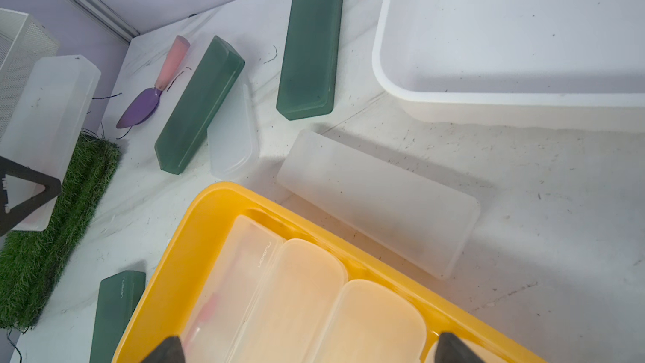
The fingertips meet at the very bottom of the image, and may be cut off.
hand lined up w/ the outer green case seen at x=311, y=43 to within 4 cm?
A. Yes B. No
B.
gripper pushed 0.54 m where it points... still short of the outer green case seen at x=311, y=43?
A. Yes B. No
B.
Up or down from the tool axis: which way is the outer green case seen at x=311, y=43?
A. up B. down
A.
